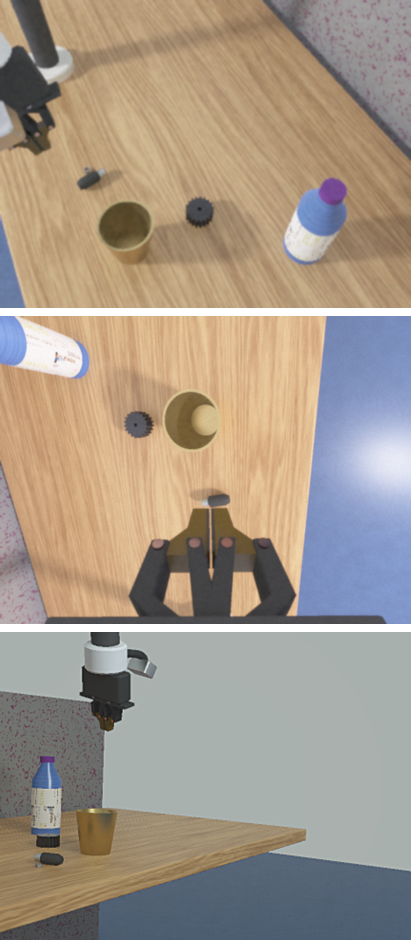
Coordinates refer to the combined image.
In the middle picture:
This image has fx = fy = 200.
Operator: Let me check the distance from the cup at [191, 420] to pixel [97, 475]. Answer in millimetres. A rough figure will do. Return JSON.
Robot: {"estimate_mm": 225}
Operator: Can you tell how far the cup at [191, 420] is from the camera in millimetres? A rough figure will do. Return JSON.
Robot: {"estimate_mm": 315}
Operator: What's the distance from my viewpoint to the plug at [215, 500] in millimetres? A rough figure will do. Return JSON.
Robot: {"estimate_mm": 324}
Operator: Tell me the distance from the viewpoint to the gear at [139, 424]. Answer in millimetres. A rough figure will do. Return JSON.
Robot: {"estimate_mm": 320}
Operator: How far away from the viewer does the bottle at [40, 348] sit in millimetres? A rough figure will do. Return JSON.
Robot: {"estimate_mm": 262}
